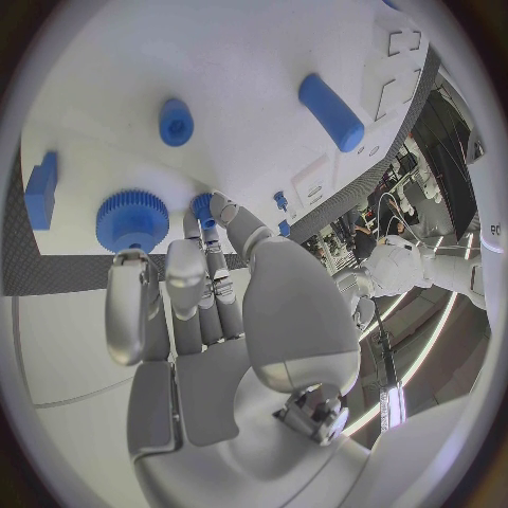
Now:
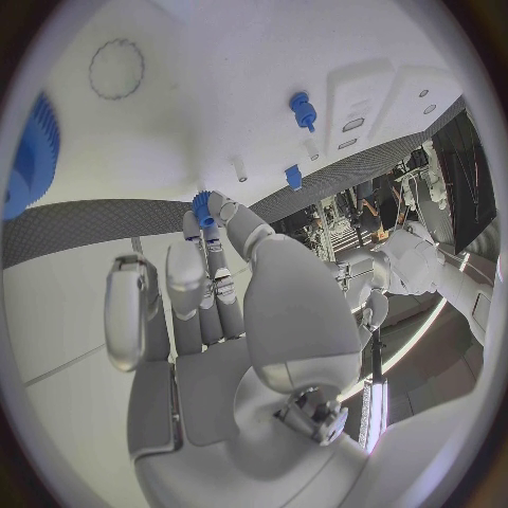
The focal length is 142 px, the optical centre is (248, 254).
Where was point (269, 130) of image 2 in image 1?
[263, 211]
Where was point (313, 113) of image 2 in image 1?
[284, 202]
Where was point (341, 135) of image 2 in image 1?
[309, 198]
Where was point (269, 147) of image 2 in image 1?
[265, 217]
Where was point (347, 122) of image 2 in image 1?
[309, 192]
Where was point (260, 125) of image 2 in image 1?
[258, 210]
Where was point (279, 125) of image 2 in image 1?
[269, 207]
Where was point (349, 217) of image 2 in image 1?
[345, 242]
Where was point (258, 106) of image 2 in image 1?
[256, 204]
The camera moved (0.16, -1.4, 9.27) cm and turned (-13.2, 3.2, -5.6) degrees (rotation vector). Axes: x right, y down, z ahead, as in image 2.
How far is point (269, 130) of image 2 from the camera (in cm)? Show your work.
In image 1: (263, 211)
Lens distortion: too large to triangulate
Depth by eye ≈ 10.0 cm
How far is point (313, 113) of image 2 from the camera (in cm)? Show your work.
In image 1: (284, 202)
Lens distortion: too large to triangulate
Depth by eye ≈ 7.1 cm
